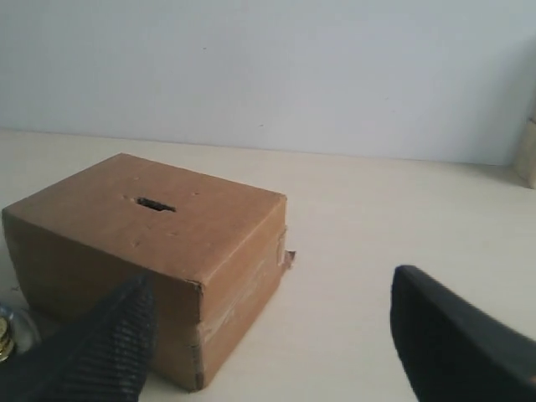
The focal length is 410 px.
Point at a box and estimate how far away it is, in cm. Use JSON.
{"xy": [151, 251], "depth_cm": 28.9}
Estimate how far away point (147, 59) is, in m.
0.662
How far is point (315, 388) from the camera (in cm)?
31.6
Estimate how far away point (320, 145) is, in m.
0.689
